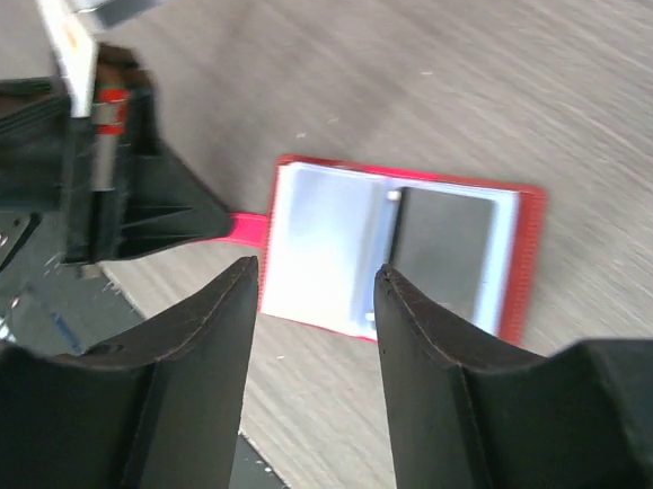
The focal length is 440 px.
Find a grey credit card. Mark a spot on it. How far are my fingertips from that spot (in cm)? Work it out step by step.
Where the fingertips would meet: at (313, 271), depth ≈ 14.9 cm
Grey credit card: at (441, 234), depth ≈ 24.8 cm
Ahead = object depth - fingertip depth = 24.8 - 14.9 = 9.9 cm
Right of the fingertips ≈ 7.0 cm
Down from the fingertips ≈ -0.9 cm
Total distance = √(ahead² + right² + down²) = √(9.9² + 7.0² + (-0.9)²) = 12.2 cm
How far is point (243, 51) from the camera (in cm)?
29.9
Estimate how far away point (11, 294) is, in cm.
35.5
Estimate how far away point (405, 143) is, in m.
0.262
